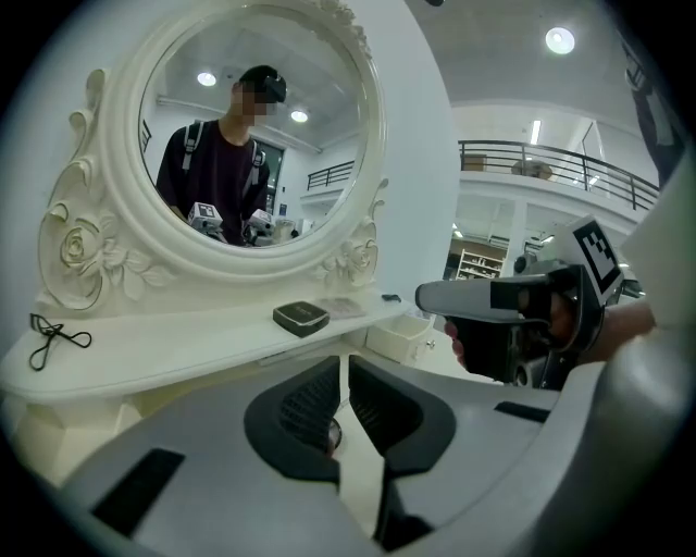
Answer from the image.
Prompt: Of the surface at (397, 247) and the surface at (201, 242), which has the smaller depth? Tell me briefly.
Response: Should be the surface at (201, 242).

Prompt: How far does the surface at (225, 268) lie from the point of view of this shot? Tell me briefly.
Response: Looks like 20.2 cm.

Prompt: How much distance separates the camera from the surface at (328, 294)? Tell me briefly.
Response: Estimated at 38.1 cm.

Prompt: Taking depth into account, what's the distance between the surface at (397, 247) and the surface at (437, 351)? Tell me briefly.
Response: They're about 39.3 cm apart.

Prompt: Which object lies further away from the lens, the surface at (288, 291) or the surface at (385, 391)? Tell me briefly.
Response: The surface at (288, 291) is more distant.

Prompt: Range to the surface at (437, 351)? Tell me briefly.
Response: Roughly 37.6 cm from the viewpoint.

